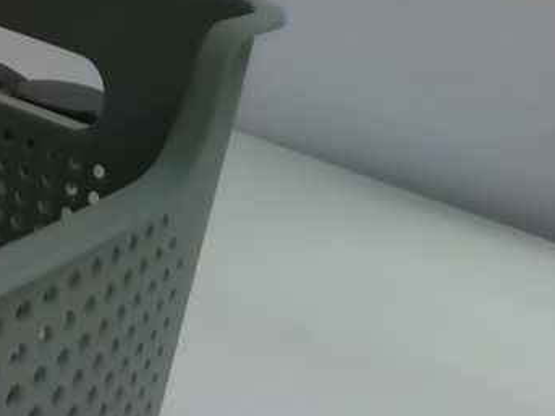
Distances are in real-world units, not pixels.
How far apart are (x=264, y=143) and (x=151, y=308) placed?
575 mm

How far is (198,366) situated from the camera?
46.7 centimetres

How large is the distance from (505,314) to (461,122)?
0.233 m

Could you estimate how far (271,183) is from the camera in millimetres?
749

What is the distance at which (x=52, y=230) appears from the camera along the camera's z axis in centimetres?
19.9

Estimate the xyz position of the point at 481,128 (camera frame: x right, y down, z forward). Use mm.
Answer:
(164, -64, 799)

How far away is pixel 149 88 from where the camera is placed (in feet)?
1.103

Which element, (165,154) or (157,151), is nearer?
(165,154)

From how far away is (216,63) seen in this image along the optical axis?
247mm

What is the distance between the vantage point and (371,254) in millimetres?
660

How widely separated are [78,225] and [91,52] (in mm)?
149

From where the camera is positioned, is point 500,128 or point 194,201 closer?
point 194,201

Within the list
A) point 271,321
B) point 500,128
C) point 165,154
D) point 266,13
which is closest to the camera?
point 165,154

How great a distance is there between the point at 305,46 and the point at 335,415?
0.441m

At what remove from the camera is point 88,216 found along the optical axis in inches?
8.31

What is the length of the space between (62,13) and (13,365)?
0.171 m

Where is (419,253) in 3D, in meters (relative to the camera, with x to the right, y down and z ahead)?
(0.099, 0.032, 0.684)

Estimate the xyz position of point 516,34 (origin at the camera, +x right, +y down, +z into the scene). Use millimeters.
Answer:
(184, -133, 771)

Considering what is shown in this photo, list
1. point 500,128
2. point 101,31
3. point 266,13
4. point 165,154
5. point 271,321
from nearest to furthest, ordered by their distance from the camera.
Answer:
point 165,154
point 266,13
point 101,31
point 271,321
point 500,128

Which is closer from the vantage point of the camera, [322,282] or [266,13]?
[266,13]

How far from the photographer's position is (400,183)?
834 mm

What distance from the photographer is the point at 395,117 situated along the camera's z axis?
0.820 metres

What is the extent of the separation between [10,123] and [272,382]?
0.183m
